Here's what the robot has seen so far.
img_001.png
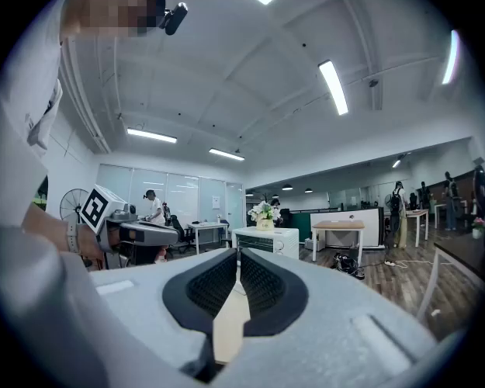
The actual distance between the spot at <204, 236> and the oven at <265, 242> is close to 355 cm.
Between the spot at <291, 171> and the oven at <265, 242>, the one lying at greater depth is the spot at <291, 171>.
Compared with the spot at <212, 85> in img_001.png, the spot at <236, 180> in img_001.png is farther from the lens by 326 cm.
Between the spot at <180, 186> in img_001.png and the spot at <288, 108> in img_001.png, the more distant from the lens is the spot at <180, 186> in img_001.png.
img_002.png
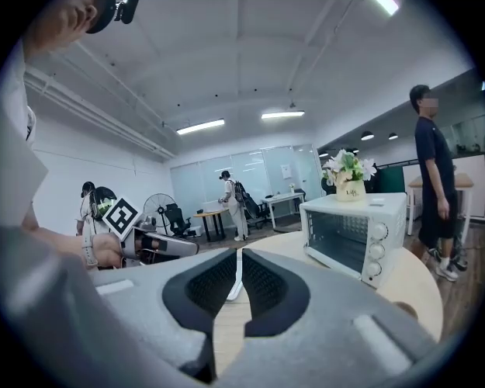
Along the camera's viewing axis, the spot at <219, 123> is 270 cm out.
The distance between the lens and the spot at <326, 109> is 275 cm.
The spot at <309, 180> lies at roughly 404 cm from the camera.
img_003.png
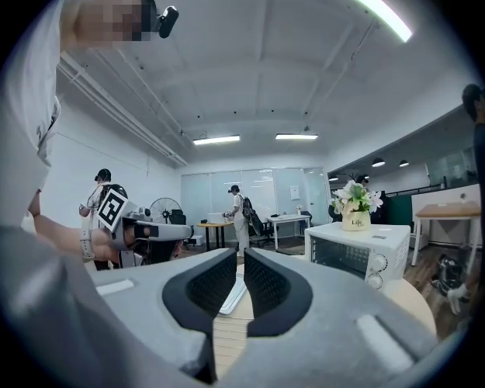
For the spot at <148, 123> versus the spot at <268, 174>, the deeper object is the spot at <268, 174>.
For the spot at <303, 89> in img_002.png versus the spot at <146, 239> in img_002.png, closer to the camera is the spot at <146, 239> in img_002.png.
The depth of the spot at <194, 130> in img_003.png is 329 cm.
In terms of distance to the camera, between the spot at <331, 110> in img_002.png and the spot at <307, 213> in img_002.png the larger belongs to the spot at <331, 110> in img_002.png.
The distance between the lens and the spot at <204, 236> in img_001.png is 377 cm.
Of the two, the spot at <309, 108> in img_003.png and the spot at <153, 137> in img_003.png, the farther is the spot at <309, 108> in img_003.png.
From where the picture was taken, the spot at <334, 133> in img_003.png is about 319 cm away.
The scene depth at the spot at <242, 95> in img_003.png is 239 cm.
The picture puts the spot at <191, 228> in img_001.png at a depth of 339 cm.
